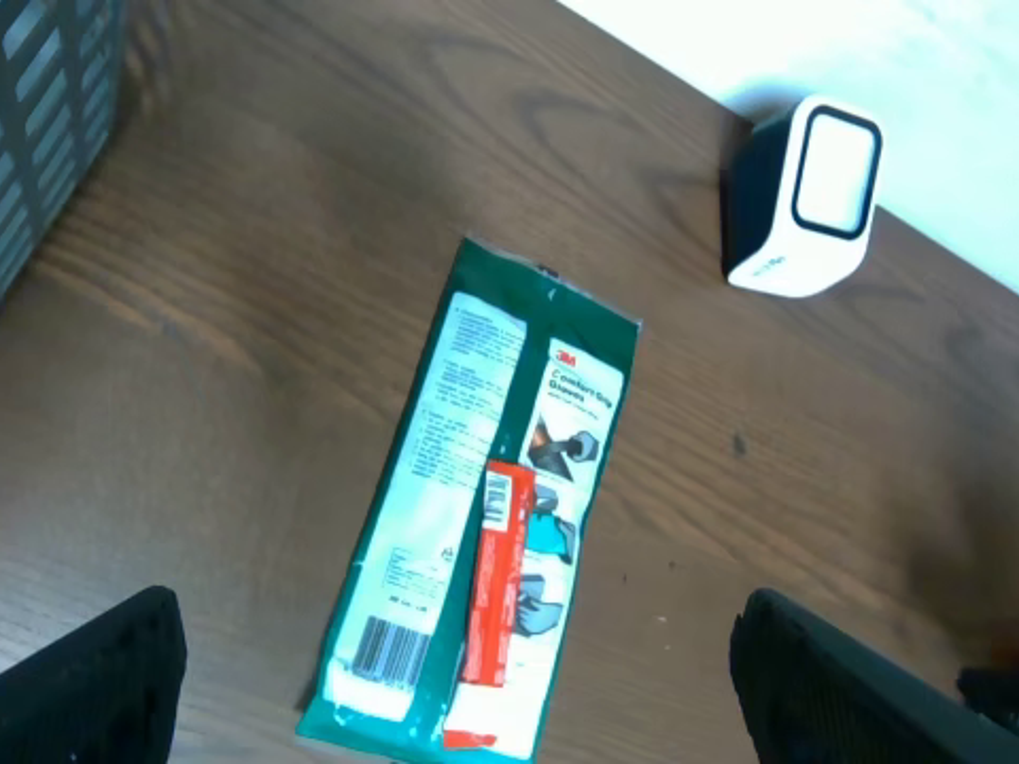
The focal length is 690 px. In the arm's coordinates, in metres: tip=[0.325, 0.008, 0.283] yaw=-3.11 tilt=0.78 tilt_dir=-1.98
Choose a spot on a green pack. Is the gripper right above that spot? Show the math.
Green pack: at (525, 361)
Going straight down, the gripper lands at: (234, 568)
Error right in the image ≈ 0.163 m
Error up in the image ≈ 0.124 m
Image right, in the arm's axes = (cos(yaw), sin(yaw)) = (cos(-3.11), sin(-3.11)) = (-1.000, -0.032)
Image up, in the arm's axes = (-sin(yaw), cos(yaw)) = (0.032, -1.000)
Move = error right × image right + error up × image up = 0.163 × (-1.000, -0.032) + 0.124 × (0.032, -1.000) = (-0.159, -0.129) m
Goal = tip + move = (0.325, 0.008) + (-0.159, -0.129) = (0.166, -0.121) m
Length of the move = √((-0.159)² + (-0.129)²) = 0.205 m
Lined up (within 0.02 m)? 0.205 ≥ 0.02, so no
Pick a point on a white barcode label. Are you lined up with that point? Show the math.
White barcode label: at (393, 646)
Going straight down, the gripper lands at: (234, 568)
Error right in the image ≈ 0.083 m
Error up in the image ≈ -0.041 m
Image right, in the arm's axes = (cos(yaw), sin(yaw)) = (cos(-3.11), sin(-3.11)) = (-1.000, -0.032)
Image up, in the arm's axes = (-sin(yaw), cos(yaw)) = (0.032, -1.000)
Move = error right × image right + error up × image up = 0.083 × (-1.000, -0.032) + (-0.041) × (0.032, -1.000) = (-0.084, 0.038) m
Goal = tip + move = (0.325, 0.008) + (-0.084, 0.038) = (0.241, 0.046) m
Length of the move = √((-0.084)² + 0.038²) = 0.092 m
Lined up (within 0.02 m)? 0.092 ≥ 0.02, so no
